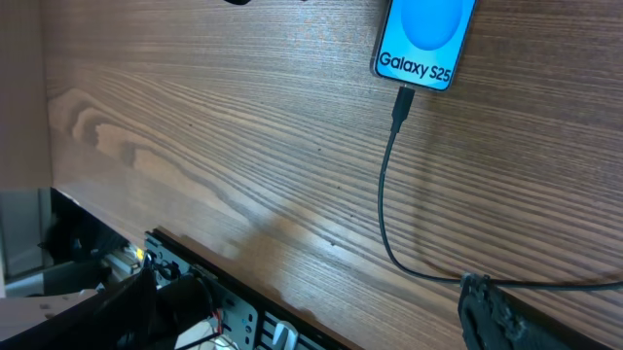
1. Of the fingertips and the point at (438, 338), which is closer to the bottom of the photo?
the point at (438, 338)
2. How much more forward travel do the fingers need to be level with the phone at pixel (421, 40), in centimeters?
19.3
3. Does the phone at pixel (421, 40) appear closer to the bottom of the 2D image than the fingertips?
no
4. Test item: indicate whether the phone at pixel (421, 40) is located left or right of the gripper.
right
